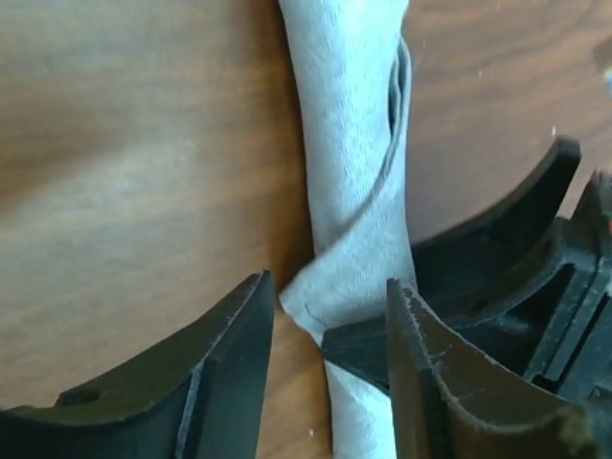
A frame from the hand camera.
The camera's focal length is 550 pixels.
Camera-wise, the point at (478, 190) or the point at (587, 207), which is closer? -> The point at (587, 207).
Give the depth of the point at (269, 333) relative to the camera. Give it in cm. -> 14 centimetres.
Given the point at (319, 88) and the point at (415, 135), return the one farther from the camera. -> The point at (415, 135).
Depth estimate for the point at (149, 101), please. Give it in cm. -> 19 centimetres.
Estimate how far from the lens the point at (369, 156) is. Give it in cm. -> 22 centimetres.
